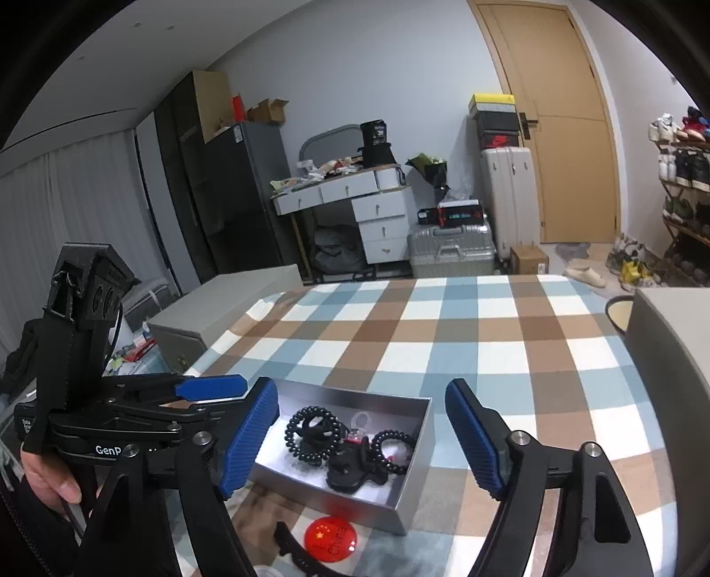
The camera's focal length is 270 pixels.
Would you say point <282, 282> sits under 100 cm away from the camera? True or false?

true

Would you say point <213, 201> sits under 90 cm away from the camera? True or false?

false

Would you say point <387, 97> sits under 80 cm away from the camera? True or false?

false

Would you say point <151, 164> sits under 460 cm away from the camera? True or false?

true

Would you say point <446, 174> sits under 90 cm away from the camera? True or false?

false

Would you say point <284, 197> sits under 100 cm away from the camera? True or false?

false

